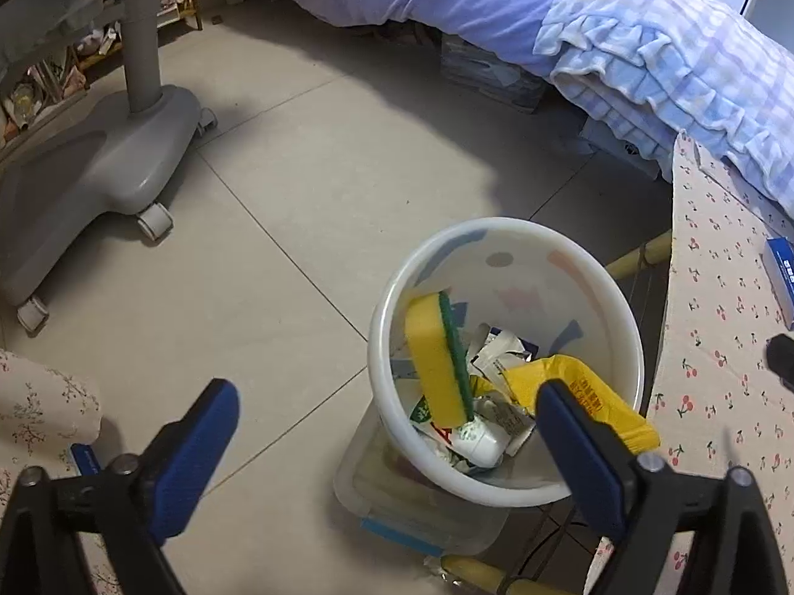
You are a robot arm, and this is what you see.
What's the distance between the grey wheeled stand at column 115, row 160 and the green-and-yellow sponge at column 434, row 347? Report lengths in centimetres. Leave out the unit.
65.9

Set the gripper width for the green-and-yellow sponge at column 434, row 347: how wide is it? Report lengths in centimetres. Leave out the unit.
3.2

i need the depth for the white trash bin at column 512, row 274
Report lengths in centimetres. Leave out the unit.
29.5

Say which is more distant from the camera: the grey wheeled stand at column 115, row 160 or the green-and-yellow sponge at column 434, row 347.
grey wheeled stand

